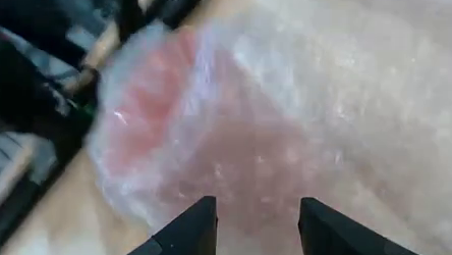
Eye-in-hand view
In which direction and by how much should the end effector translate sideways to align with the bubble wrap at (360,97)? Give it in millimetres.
right by 86
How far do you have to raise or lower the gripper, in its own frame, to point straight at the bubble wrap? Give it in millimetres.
up by 12
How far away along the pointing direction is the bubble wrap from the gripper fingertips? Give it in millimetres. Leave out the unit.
147
